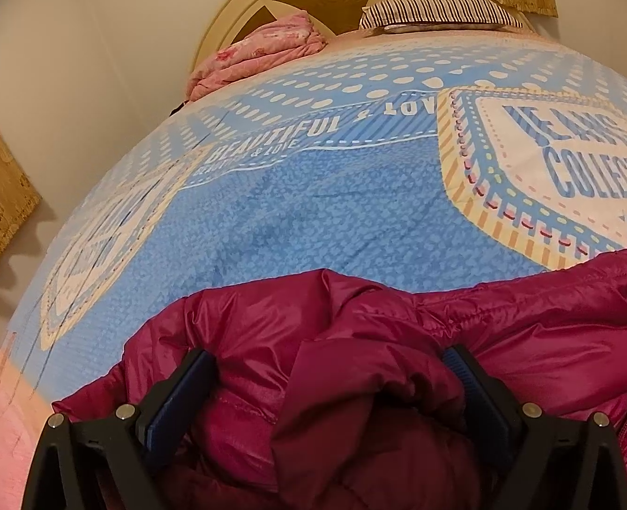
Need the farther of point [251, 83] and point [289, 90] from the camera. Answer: point [251, 83]
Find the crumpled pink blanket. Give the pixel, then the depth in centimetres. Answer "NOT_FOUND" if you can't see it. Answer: [261, 54], 85.9 centimetres
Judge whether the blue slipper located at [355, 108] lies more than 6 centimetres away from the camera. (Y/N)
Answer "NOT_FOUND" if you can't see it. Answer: NOT_FOUND
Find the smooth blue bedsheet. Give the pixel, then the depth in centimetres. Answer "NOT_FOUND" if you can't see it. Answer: [322, 207], 18.7 centimetres
